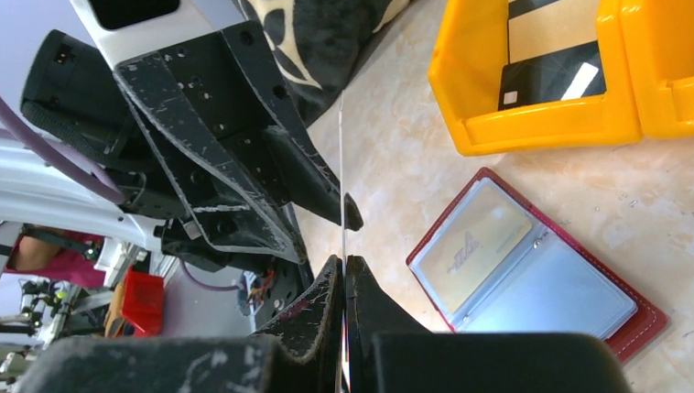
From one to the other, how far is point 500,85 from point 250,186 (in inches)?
8.83

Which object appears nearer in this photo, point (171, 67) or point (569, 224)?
point (171, 67)

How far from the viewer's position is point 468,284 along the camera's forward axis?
0.277 meters

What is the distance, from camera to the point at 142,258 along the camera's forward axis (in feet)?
4.011

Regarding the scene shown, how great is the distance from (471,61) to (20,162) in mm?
371

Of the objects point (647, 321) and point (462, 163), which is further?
point (462, 163)

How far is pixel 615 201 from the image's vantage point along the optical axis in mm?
225

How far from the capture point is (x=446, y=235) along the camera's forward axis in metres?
0.308

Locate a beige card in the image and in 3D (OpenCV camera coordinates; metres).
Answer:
(479, 246), at (0.095, 0.036, 0.279)

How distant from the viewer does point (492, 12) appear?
0.304 m

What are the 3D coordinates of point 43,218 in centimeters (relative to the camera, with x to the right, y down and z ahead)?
(-30.4, 2.2, 40.2)

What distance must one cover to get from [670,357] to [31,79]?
0.377 meters

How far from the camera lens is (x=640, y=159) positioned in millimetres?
222

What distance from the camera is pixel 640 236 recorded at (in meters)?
0.209

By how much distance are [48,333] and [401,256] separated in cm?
282.9

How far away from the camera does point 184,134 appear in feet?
0.598

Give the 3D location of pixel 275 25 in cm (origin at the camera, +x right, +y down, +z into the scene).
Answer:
(-8.3, -19.7, 46.4)

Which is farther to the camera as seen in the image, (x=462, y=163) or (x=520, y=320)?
(x=462, y=163)

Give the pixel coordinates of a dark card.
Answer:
(543, 77)
